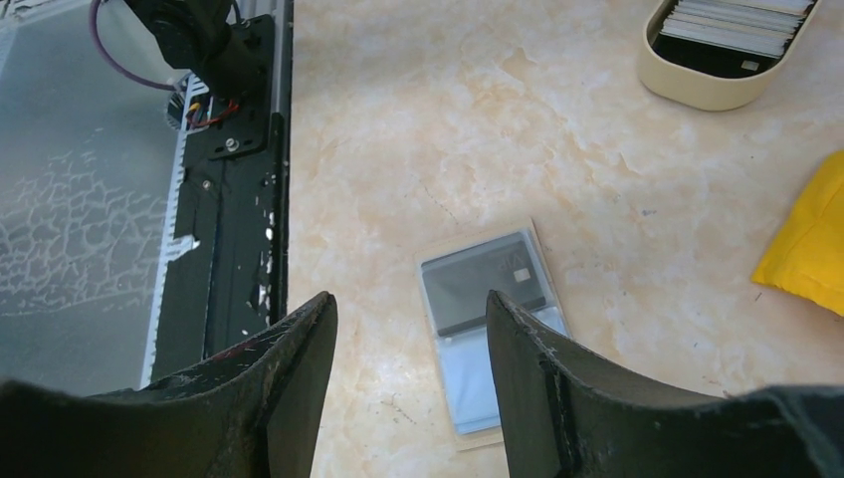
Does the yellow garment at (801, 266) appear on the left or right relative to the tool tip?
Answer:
The side of the gripper that the yellow garment is on is the right.
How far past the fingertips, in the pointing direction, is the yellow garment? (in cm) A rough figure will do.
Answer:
The forward offset of the yellow garment from the gripper's fingertips along the tool axis is 8 cm.
